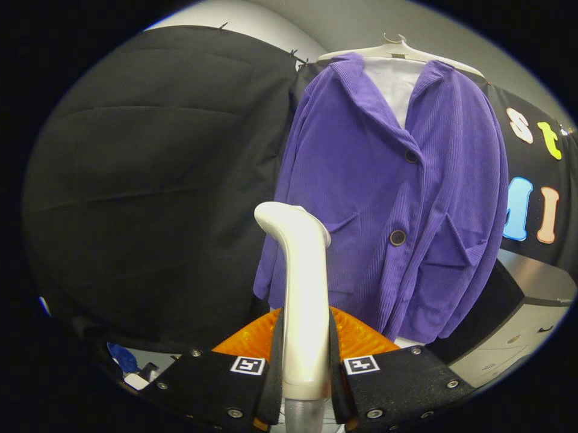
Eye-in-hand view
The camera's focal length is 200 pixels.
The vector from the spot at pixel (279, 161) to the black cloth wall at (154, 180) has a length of 578 mm.
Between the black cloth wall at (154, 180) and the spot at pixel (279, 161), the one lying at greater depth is the spot at pixel (279, 161).
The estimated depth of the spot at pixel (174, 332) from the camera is 703 mm.
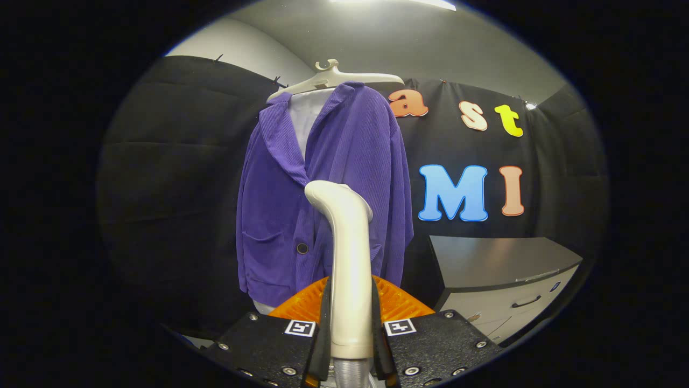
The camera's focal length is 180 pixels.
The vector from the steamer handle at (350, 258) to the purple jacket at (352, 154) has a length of 213 mm.
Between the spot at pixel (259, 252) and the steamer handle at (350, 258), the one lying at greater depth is the spot at pixel (259, 252).
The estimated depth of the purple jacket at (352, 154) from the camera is 284 mm.
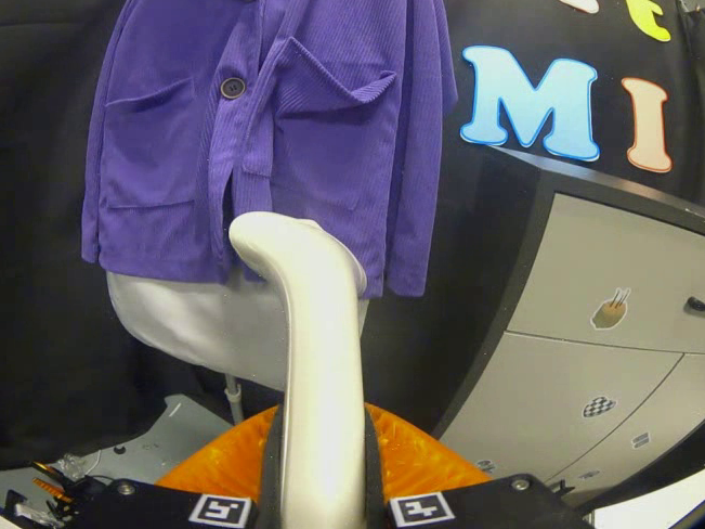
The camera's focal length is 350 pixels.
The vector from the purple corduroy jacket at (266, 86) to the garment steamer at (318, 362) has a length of 232 mm.
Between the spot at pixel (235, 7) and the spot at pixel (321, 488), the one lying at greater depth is the spot at pixel (235, 7).
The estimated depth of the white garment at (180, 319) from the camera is 337 mm.
